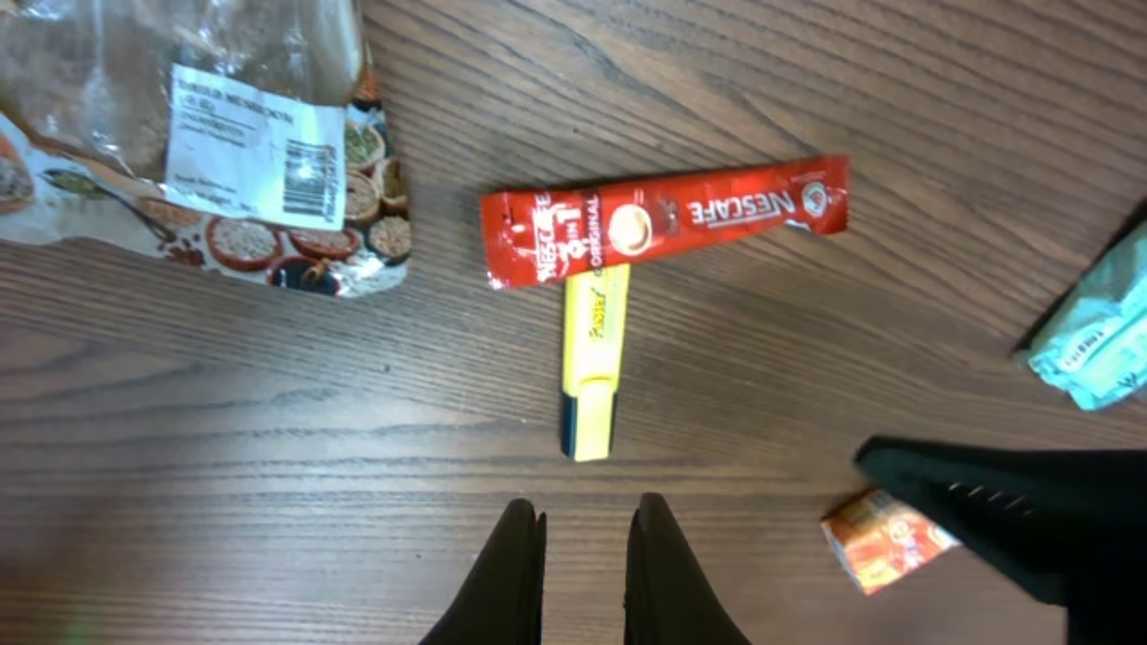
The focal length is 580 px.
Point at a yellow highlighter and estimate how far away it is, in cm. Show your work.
Location: (595, 289)
Opposite edges: (563, 359), (619, 365)
Span in pixels = √((619 - 563)² + (365 - 359)²) = 56 px
Physical span ≈ 2.4 cm
Distance = focal length × physical span / span in pixels = 580 × 2.4 / 56 = 24.9 cm
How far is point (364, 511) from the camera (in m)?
0.265
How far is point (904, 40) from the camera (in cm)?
23.0
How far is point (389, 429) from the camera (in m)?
0.250
